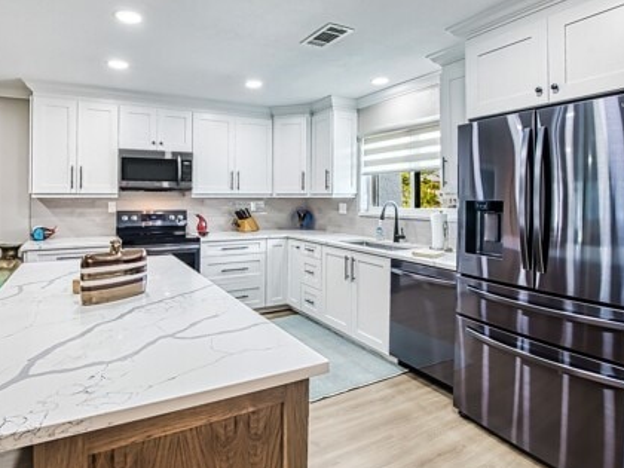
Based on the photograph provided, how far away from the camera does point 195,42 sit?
103 inches

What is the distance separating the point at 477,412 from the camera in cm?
246

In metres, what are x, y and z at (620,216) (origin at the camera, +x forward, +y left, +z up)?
(1.83, -1.29, 0.08)

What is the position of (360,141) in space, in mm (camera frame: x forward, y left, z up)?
(4488, -525, 1053)

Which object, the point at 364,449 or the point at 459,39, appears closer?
the point at 364,449

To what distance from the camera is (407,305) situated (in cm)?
300

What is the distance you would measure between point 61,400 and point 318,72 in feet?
10.4

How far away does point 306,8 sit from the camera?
7.28ft

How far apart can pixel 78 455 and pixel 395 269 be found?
8.36 ft

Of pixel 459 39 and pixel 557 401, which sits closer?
pixel 557 401

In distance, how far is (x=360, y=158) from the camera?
4526 millimetres

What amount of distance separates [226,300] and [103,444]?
830 mm

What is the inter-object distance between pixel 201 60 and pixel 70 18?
0.98 m

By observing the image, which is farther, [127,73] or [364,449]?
[127,73]

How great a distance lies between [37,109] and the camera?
3.34 metres

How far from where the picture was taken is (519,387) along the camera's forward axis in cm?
223

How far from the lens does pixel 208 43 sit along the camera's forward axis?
265 cm

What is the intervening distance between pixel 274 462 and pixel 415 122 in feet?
10.9

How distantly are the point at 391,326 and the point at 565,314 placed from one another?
1.35 m

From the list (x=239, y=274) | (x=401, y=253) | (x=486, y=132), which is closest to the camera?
(x=486, y=132)

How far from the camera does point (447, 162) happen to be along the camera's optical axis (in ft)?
9.83

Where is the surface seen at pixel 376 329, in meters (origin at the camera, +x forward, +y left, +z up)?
(3.33, -0.51, -0.77)

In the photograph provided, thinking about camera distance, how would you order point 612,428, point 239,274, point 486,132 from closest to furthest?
point 612,428
point 486,132
point 239,274
